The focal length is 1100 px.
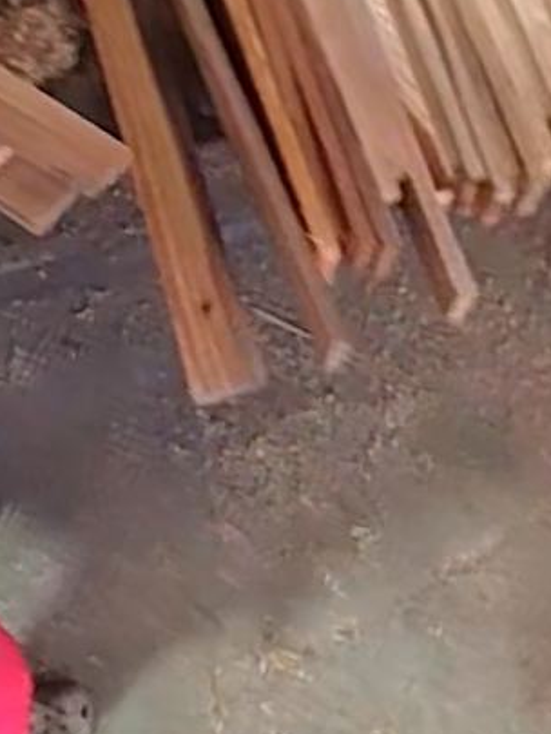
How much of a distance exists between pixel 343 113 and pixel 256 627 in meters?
0.759

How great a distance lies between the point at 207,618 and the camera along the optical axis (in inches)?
53.65

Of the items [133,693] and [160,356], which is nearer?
[133,693]

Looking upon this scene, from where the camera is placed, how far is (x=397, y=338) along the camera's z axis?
58.59 inches

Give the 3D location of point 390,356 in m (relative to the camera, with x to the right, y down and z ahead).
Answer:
(0.156, -0.015, 1.482)

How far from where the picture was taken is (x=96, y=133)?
797 mm

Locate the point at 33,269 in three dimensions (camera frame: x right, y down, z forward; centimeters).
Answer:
(-32.6, -13.2, 149.1)

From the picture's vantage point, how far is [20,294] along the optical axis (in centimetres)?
148.0

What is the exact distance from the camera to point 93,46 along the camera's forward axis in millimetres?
866

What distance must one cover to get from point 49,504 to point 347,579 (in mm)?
388

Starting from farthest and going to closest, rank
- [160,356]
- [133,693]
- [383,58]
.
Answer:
[160,356]
[133,693]
[383,58]

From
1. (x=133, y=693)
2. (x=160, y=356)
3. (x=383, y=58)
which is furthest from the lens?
(x=160, y=356)

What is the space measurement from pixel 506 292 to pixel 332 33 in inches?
29.85

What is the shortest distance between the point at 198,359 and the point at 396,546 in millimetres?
706

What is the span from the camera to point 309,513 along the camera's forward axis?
1411 mm

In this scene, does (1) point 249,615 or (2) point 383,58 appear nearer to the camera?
(2) point 383,58

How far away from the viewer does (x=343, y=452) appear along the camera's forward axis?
1.436 m

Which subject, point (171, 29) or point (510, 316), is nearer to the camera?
point (171, 29)

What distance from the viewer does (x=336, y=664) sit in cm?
135.2

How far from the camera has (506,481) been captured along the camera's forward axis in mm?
1436

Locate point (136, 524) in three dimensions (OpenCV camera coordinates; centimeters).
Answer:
(-17.5, 20.0, 139.9)

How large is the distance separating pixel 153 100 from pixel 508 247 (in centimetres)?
80.5

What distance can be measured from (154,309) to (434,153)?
2.433 ft
